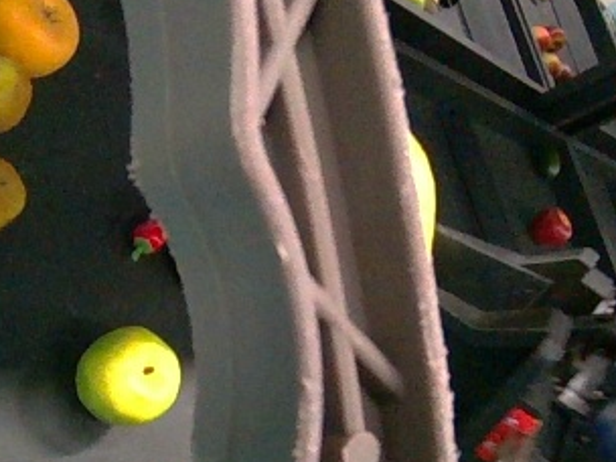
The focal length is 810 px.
Q1. Does the spot at <25, 71> or the spot at <329, 422> sit farther from the camera?
A: the spot at <25, 71>
B: the spot at <329, 422>
A1. A

Q2. Does the spot at <578, 450> or the spot at <189, 207> sit farther from the camera?
A: the spot at <578, 450>
B: the spot at <189, 207>
A2. A

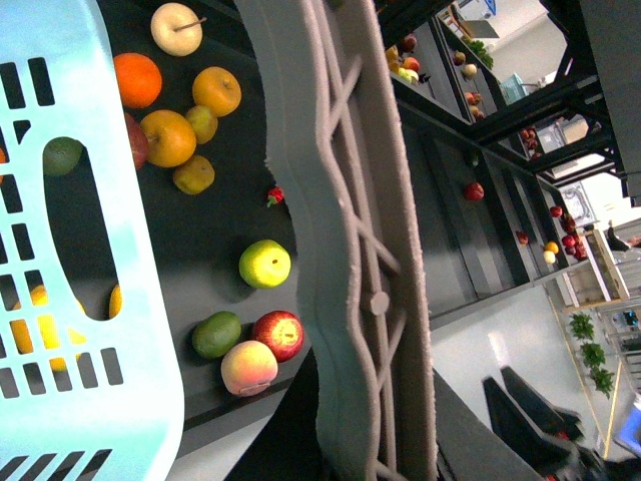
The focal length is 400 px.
Q3. Does the spot at <333, 74> or the spot at <135, 382> sit farther from the camera?
A: the spot at <135, 382>
B: the spot at <333, 74>
A3. A

Q4. Does the spot at <284, 57> or the spot at <42, 47> sit farther from the camera?
A: the spot at <42, 47>
B: the spot at <284, 57>
A4. A

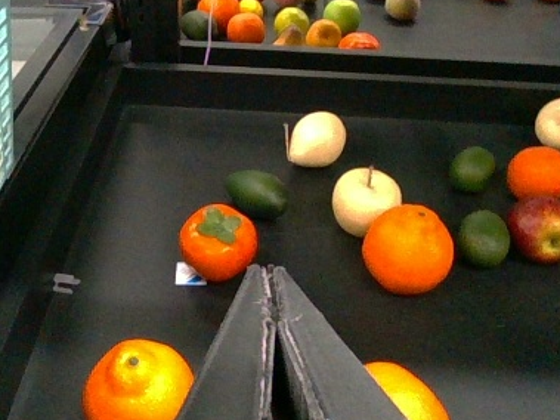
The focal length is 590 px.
Q5. Does the spot at <141, 407> or the spot at <387, 366> sit farther from the camera?
A: the spot at <141, 407>
B: the spot at <387, 366>
A5. B

Q6. Does the spot at <152, 93> or the spot at <308, 203> sit farther from the camera?
A: the spot at <152, 93>
B: the spot at <308, 203>
A6. A

